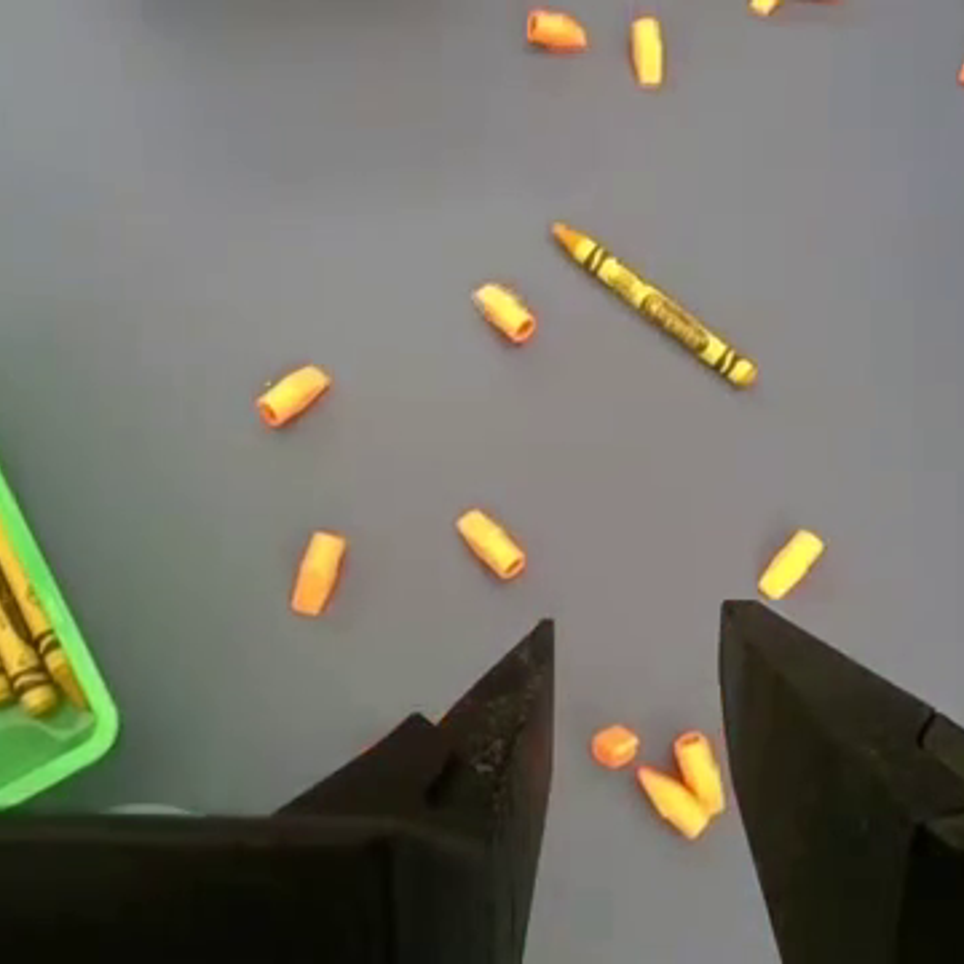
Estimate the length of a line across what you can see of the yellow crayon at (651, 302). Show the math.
Real span ≈ 9.4 cm
Opposite edges: (553, 225), (753, 382)
Span in the image = √((753 - 553)² + (382 - 225)²) = 254 px
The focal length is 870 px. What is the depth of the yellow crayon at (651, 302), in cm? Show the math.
Distance from the camera = focal length × real span / span in the image = 870 × 9.4 / 254 = 32.2 cm
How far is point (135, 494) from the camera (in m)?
0.27
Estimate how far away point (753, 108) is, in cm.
35.9
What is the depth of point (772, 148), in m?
0.35
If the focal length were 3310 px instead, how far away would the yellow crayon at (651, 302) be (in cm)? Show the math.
Distance from the camera = focal length × real span / span in the image = 3310 × 9.4 / 254 = 122.5 cm
